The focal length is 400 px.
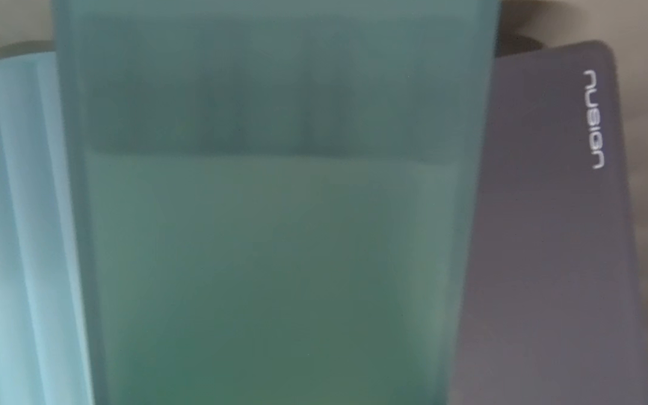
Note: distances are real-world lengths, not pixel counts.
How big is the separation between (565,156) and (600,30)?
0.054 metres

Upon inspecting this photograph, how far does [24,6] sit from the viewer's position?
0.110m

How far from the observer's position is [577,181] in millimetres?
137

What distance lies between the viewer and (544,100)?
0.134 meters

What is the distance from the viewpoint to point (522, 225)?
0.135 metres

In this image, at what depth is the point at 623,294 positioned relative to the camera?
141 millimetres

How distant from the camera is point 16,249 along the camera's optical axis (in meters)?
0.122

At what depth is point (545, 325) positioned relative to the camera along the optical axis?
0.137 metres

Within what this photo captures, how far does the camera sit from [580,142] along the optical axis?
0.136m

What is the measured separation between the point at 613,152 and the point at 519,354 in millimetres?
65

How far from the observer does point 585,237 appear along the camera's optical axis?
138 millimetres

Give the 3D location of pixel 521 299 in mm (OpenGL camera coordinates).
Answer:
(61, -28, -136)

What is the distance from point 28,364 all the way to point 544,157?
0.582 feet

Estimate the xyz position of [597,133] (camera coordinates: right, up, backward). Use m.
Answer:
(0.083, 0.020, -0.137)

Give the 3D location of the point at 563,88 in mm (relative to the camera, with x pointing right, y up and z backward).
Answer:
(72, 33, -134)
